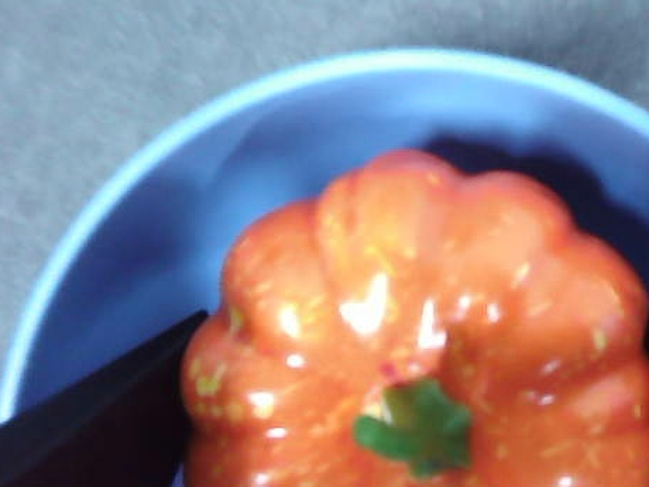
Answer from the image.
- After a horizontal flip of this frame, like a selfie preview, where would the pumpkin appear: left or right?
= left
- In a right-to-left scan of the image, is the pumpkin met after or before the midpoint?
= before
